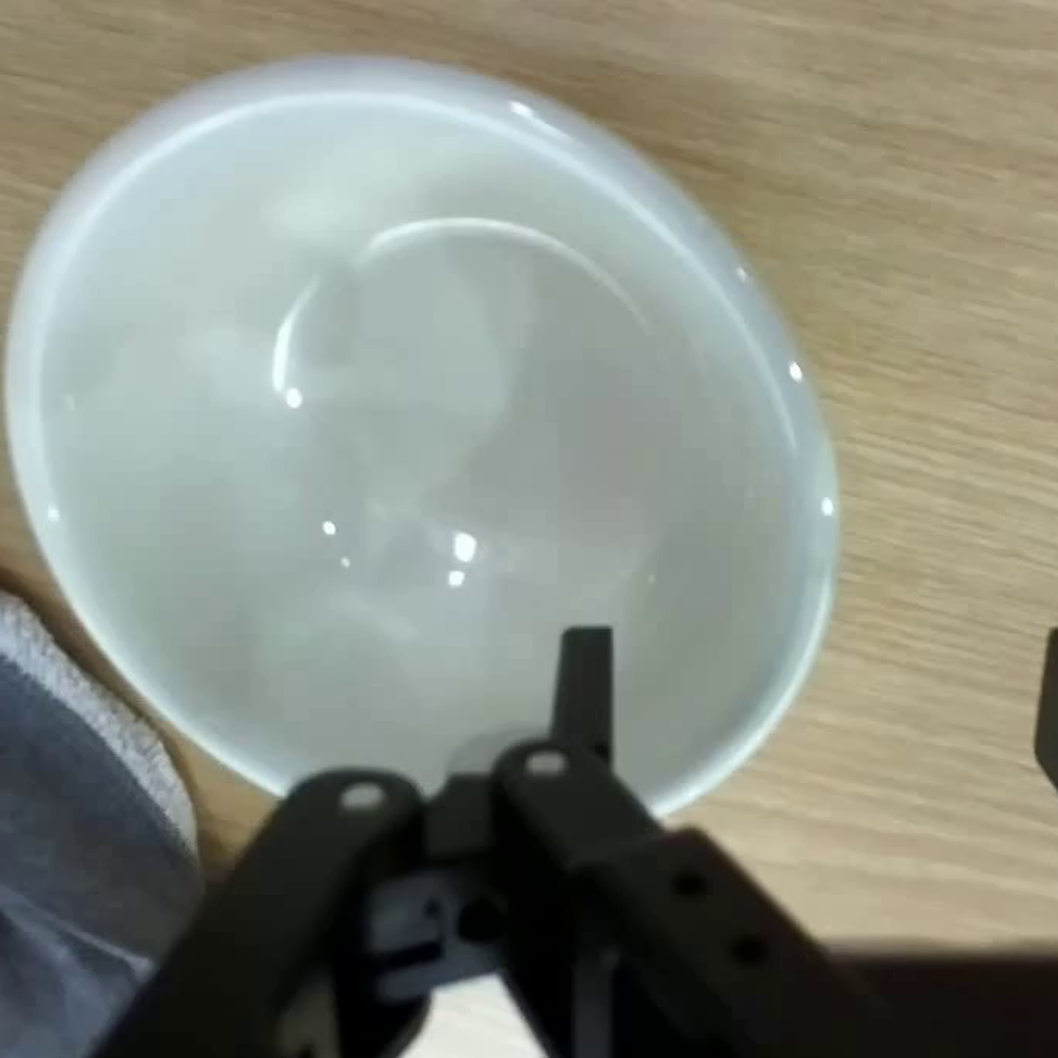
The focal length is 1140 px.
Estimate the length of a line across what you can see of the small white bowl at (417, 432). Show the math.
True size ~ 12.2 cm
Opposite edges: (7, 409), (831, 449)
Size in the image = sqrt((831 - 7)**2 + (449 - 409)**2) = 825 px
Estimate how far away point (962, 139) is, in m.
0.19
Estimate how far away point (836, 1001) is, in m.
0.08
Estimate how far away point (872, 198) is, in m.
0.19
